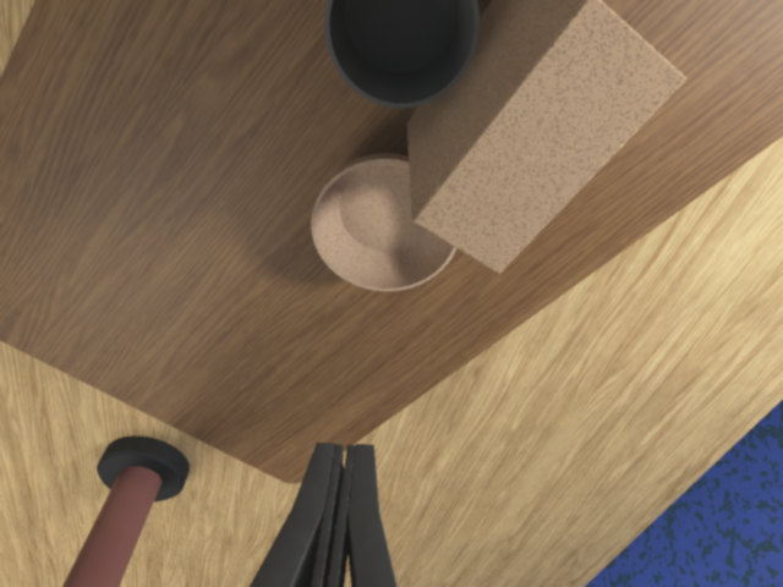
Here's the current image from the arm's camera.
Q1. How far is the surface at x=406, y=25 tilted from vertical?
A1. 90°.

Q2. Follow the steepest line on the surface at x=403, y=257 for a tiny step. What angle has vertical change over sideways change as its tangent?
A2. 43°.

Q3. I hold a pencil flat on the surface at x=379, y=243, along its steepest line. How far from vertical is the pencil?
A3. 89°.

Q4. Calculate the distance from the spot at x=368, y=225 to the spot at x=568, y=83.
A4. 20 cm.

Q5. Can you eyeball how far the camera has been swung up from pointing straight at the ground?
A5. 36°.

